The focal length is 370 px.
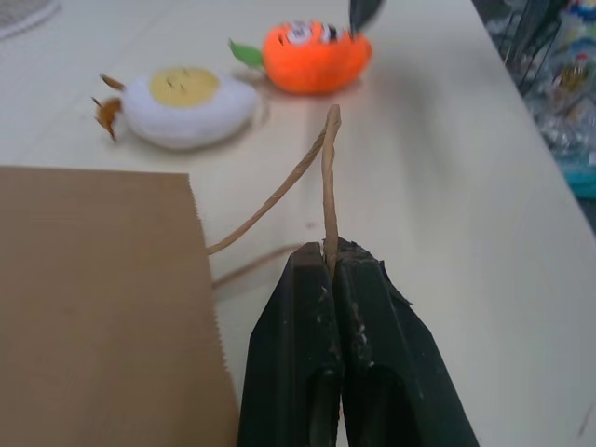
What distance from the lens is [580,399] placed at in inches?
6.03

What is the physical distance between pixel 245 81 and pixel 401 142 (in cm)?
15.2

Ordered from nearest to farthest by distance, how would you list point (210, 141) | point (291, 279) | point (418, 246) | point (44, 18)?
point (291, 279)
point (418, 246)
point (210, 141)
point (44, 18)

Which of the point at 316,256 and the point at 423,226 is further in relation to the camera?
the point at 423,226

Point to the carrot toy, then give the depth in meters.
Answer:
(314, 56), 0.284 meters

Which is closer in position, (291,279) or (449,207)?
(291,279)

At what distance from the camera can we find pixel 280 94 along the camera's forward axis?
31.1 cm

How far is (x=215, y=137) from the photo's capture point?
257 millimetres

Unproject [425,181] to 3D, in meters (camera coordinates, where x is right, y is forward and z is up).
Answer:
(0.083, 0.242, 0.029)

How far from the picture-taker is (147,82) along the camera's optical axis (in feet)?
0.83

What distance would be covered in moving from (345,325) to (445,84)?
12.36 inches

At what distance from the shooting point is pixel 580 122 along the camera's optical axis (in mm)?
998

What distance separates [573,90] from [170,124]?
4.097 ft

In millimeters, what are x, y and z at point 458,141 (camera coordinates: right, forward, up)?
(117, 268, 62)

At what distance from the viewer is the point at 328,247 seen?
8.3cm

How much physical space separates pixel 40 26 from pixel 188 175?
36.9 cm

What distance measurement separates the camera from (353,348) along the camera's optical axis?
6.0 cm

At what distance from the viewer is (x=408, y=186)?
23.9 centimetres
